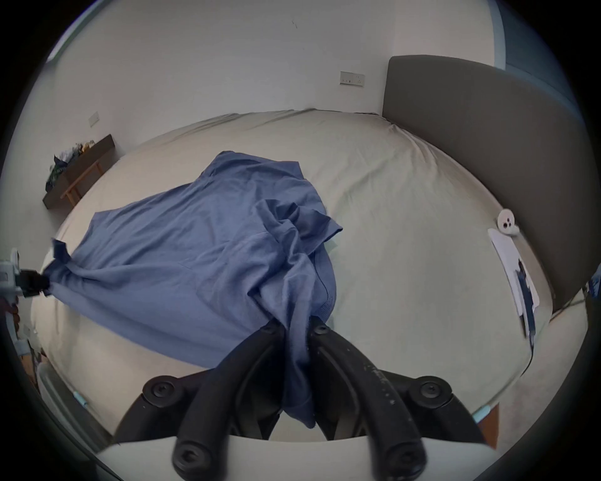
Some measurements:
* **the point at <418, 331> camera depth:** 161 millimetres
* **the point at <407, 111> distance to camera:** 734 millimetres
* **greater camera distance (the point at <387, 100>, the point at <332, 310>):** The point at <387, 100>
